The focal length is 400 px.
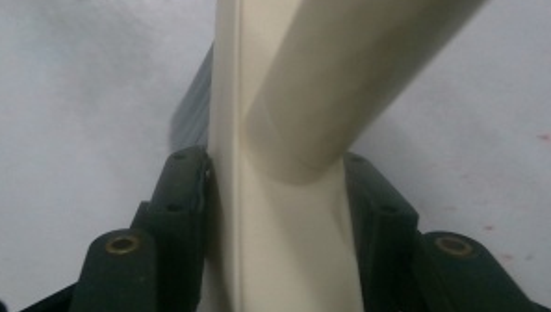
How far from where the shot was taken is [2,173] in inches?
7.35

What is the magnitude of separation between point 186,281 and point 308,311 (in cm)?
2.3

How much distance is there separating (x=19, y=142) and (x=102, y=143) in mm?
47

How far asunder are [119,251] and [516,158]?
163 mm

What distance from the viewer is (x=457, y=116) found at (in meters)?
0.183

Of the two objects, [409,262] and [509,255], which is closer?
[409,262]

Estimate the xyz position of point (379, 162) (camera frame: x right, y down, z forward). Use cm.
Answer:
(4.3, 0.3, 17.5)

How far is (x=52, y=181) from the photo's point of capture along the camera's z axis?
18.3 cm

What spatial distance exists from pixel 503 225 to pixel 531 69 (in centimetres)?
7.5

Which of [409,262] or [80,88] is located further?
[80,88]

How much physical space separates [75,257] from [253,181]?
4.79 inches

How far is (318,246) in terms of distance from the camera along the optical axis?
0.256 feet

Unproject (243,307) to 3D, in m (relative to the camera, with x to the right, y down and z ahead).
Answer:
(-0.006, 0.026, 0.068)

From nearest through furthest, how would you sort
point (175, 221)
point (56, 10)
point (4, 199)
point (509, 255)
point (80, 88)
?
1. point (175, 221)
2. point (509, 255)
3. point (4, 199)
4. point (80, 88)
5. point (56, 10)

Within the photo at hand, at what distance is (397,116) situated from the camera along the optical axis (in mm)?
185

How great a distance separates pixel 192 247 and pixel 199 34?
0.166 metres

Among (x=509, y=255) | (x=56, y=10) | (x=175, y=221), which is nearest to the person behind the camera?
(x=175, y=221)

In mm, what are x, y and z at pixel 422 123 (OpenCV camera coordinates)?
(62, -14, 182)

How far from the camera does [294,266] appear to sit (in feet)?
0.244

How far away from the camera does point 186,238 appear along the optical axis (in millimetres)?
74

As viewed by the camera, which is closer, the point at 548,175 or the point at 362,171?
the point at 362,171

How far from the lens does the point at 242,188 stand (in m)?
0.083

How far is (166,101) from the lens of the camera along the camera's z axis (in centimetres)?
19.8
